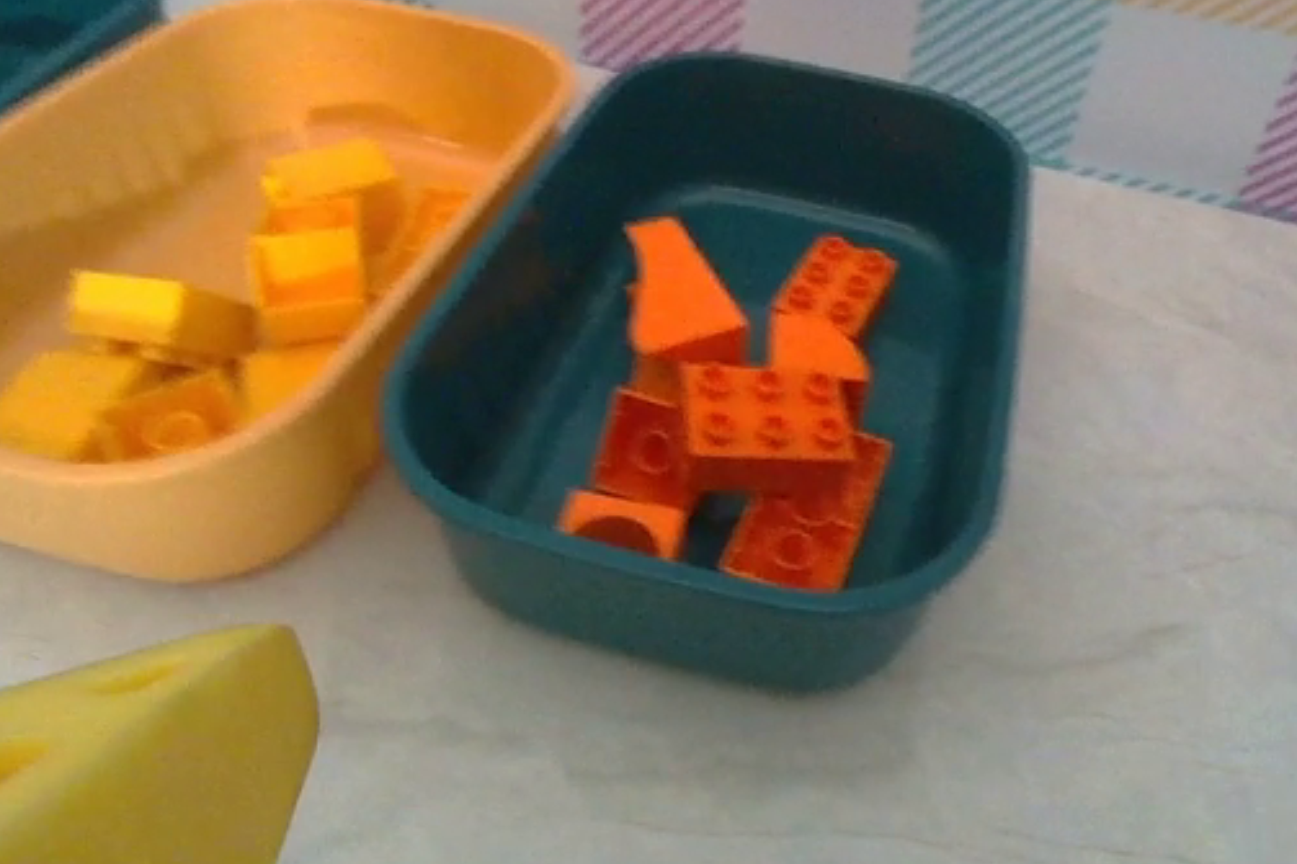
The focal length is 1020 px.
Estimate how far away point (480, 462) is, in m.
0.309
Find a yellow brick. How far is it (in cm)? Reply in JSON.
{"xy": [184, 326], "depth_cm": 30.3}
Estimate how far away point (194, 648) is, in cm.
8.3
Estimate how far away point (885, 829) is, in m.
0.254
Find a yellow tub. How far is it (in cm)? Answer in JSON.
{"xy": [127, 171], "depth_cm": 37.0}
